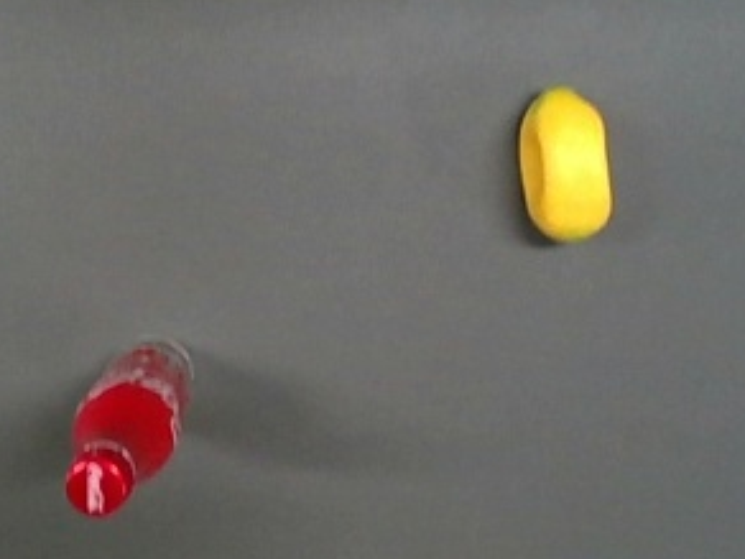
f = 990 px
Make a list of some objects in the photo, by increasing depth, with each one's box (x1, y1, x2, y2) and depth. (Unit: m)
1. red bottle: [66, 339, 191, 518]; 0.464 m
2. yellow computer mouse: [518, 87, 612, 242]; 0.535 m

